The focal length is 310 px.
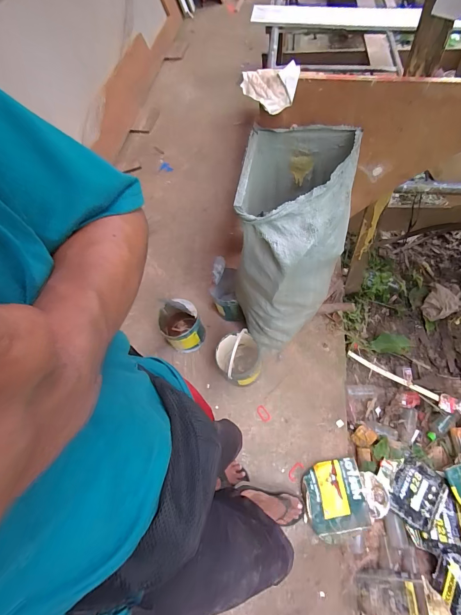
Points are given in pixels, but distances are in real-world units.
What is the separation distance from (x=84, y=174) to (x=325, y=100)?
709 mm

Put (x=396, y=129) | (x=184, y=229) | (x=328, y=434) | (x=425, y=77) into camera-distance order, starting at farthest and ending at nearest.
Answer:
(x=184, y=229), (x=328, y=434), (x=396, y=129), (x=425, y=77)

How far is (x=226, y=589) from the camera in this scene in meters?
0.511

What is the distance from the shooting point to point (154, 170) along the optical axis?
1.933 metres

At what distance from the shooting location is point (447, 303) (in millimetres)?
1373

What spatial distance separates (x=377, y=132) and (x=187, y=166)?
4.372 feet

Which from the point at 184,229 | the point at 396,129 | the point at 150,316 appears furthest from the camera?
the point at 184,229

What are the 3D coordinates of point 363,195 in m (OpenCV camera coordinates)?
(0.435, -0.369, 0.936)

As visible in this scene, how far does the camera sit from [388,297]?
145.8 centimetres

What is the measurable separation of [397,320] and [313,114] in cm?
109.0

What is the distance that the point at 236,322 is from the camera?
57.74 inches

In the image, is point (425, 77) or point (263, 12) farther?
point (263, 12)

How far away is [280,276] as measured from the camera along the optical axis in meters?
0.879

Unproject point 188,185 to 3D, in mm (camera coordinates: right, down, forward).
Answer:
(-231, -741, 1830)

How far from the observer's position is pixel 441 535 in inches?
43.94

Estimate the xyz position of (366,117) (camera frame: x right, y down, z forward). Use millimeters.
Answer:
(354, -496, 730)

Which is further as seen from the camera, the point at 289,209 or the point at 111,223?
the point at 289,209

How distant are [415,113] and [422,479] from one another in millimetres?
1296

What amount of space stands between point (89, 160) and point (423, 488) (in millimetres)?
1507

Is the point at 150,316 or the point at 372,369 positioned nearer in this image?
the point at 372,369

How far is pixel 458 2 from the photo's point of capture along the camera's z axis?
1.579 ft

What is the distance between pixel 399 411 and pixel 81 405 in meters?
1.418

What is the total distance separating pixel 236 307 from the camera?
1.337 meters
